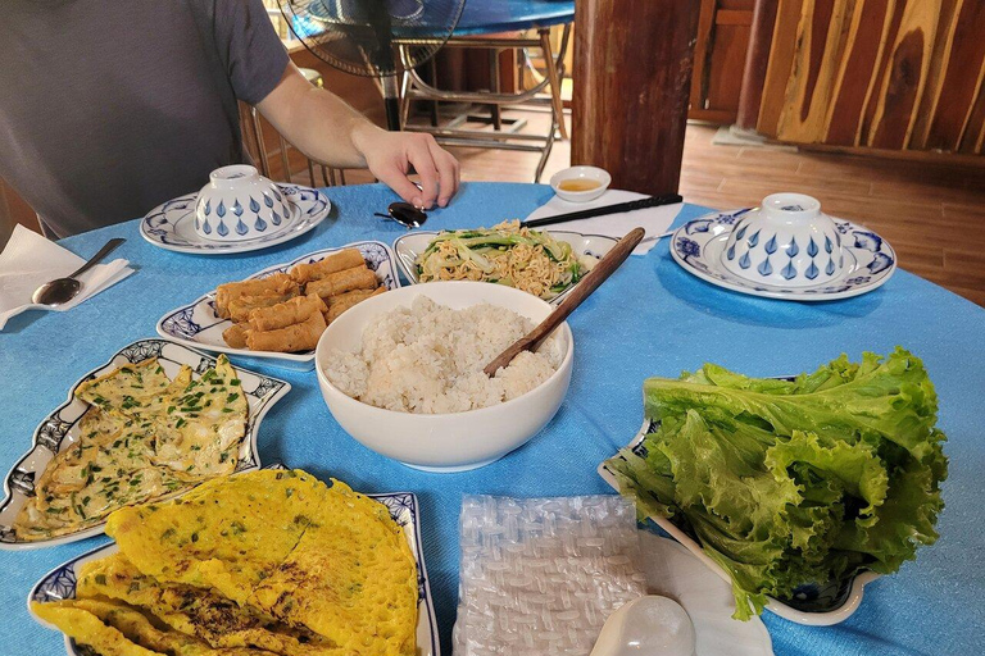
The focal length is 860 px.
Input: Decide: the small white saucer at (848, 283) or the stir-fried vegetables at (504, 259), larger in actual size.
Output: small white saucer
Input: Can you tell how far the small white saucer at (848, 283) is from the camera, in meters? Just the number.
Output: 0.826
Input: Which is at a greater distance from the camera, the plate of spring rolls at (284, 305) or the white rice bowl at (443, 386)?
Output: plate of spring rolls
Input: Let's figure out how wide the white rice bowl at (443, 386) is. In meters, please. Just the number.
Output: 0.188
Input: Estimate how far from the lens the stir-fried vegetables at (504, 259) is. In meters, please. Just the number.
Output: 0.879
